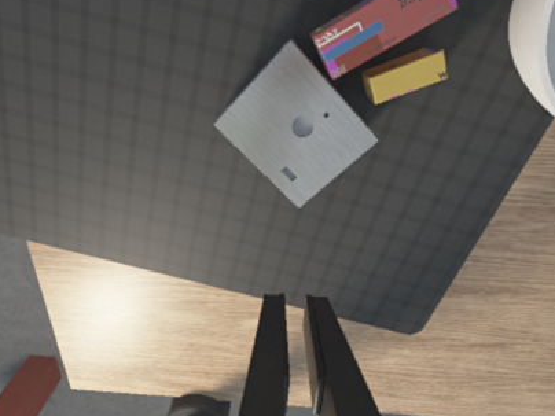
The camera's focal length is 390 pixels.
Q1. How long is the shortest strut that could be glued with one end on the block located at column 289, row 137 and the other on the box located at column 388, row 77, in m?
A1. About 0.016 m.

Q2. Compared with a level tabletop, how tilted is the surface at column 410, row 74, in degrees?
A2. About 0°.

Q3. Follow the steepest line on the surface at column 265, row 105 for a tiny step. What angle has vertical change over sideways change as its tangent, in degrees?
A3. About 0°.

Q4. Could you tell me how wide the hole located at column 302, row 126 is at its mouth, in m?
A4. About 0.018 m.

